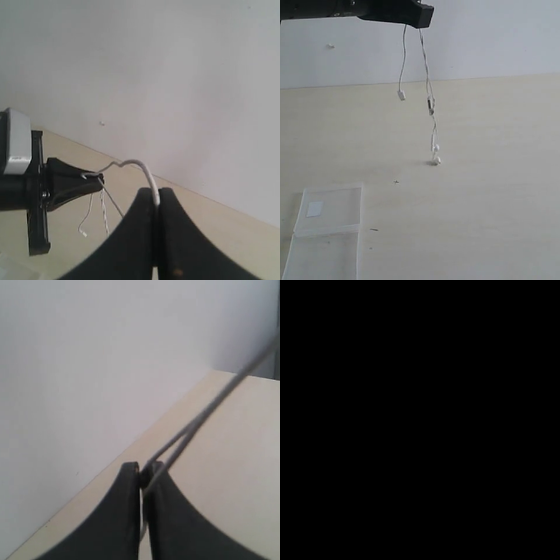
<question>By how much does the camera's distance to the point at (63, 32) exceed its distance to the point at (180, 239) (centimetres)?</question>
<answer>Roughly 63.8 cm.</answer>
<question>What's the range from the camera to the point at (225, 264) (centimetres)?</question>
<answer>6.7 cm, roughly.</answer>
<question>Given the point at (38, 158) and the point at (245, 66), return the one farther from the camera.</question>
<answer>I think the point at (245, 66).</answer>
<question>Camera-to-point at (70, 86) range (centimetres)?</question>
<answer>I'd say 82.1 cm.</answer>
<question>What's the range from the camera to the point at (243, 101) (centimetres)?</question>
<answer>The camera is 61.4 cm from the point at (243, 101).</answer>
<question>How far are the point at (180, 239) and the point at (243, 101) from each other (centimetres)?</question>
<answer>58.7 cm or so.</answer>
